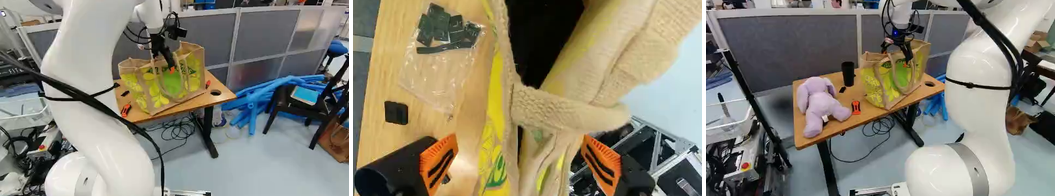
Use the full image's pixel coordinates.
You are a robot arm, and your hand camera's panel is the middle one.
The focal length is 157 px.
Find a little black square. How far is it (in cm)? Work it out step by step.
Pixel: (396, 113)
Opposite edges: (385, 113), (408, 113)
Span in the image = 408 − 385 = 23 px
Actual span ≈ 6.4 cm
Depth = focal length × actual span / span in the image = 157 × 6.4 / 23 = 43.7 cm
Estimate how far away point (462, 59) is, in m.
0.381
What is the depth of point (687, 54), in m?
0.910
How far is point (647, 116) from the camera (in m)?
1.015
